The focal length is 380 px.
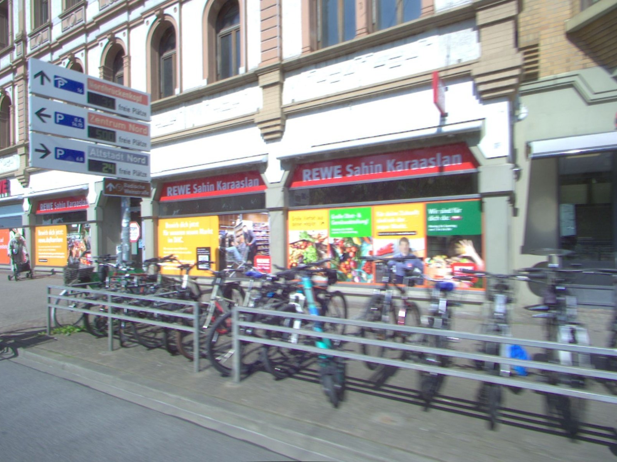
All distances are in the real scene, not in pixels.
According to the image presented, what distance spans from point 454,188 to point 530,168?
14.9 feet

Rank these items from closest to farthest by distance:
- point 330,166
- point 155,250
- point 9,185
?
1. point 330,166
2. point 155,250
3. point 9,185

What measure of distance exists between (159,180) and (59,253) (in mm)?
6539

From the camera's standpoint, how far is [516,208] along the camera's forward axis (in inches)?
314

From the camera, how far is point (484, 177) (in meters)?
6.79

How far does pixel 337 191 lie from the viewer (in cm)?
1166

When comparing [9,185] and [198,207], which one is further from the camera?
[9,185]

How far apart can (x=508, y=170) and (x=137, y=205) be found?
12.3 metres

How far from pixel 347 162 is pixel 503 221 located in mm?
3254

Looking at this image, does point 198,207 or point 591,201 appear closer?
point 591,201

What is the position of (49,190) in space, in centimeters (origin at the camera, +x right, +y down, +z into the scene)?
(-968, -144, 1368)

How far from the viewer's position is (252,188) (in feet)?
31.6

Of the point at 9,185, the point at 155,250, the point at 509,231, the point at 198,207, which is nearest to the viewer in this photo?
the point at 509,231

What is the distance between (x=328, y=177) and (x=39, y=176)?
41.5 feet

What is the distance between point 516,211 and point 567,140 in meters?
1.50

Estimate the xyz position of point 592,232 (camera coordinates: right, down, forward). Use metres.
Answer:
(7.17, 0.04, 9.98)

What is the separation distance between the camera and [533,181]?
308 inches

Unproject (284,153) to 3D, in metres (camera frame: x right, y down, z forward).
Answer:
(-0.57, -1.69, 8.60)

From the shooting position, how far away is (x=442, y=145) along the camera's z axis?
737 centimetres

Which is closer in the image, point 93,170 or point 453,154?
point 93,170

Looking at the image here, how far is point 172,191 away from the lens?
438 inches

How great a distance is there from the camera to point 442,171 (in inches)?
291

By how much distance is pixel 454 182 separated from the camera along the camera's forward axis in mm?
12384
